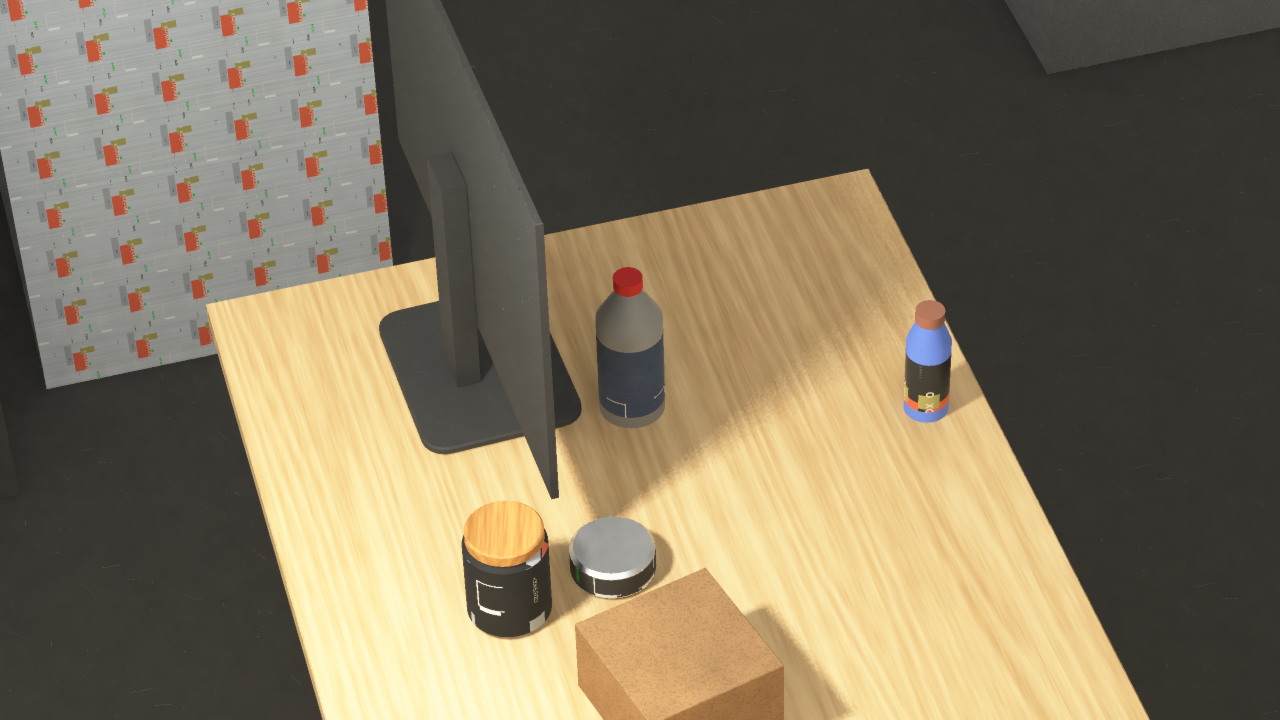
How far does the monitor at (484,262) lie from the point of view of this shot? 3.51 m.
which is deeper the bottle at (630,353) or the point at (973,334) The point at (973,334).
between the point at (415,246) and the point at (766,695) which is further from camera The point at (415,246).
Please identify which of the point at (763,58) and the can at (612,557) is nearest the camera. The can at (612,557).
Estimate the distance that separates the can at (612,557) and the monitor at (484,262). 0.32 m.
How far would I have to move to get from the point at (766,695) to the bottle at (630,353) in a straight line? 0.44 m.
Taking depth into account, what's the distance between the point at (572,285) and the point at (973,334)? 0.98 m.
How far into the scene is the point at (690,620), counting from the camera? 3.33 m.
